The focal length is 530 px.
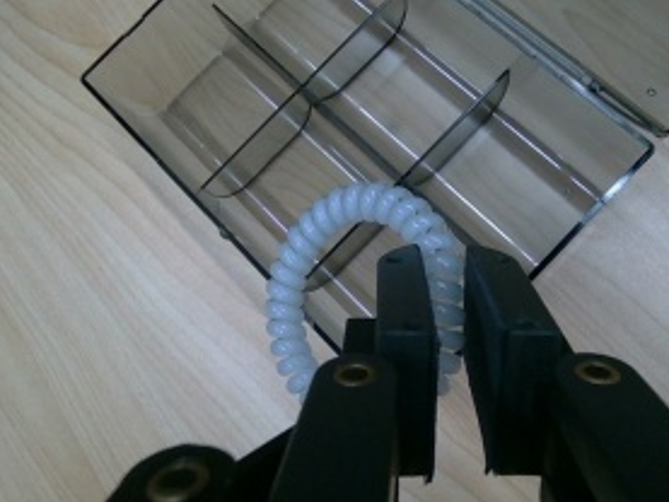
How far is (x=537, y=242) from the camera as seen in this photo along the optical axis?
20.8 centimetres

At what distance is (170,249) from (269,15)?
0.121m

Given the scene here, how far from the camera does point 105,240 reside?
260mm

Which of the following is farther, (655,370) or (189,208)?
(189,208)

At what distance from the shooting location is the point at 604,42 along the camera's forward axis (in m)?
0.216

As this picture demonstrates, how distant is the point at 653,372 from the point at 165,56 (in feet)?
0.810

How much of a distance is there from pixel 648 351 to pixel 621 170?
74 mm

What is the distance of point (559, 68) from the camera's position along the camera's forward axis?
173 millimetres

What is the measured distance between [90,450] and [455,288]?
0.684 ft

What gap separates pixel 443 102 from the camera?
0.228 metres

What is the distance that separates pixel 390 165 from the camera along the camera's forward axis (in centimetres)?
22.9

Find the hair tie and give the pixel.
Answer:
[363, 266]

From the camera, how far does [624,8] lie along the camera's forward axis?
216 mm

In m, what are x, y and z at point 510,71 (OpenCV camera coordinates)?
(0.069, -0.071, 0.200)

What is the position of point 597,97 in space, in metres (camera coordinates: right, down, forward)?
(0.089, -0.052, 0.168)

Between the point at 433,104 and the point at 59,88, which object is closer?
the point at 433,104

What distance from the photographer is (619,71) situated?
212 millimetres

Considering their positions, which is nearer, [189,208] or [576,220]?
[576,220]
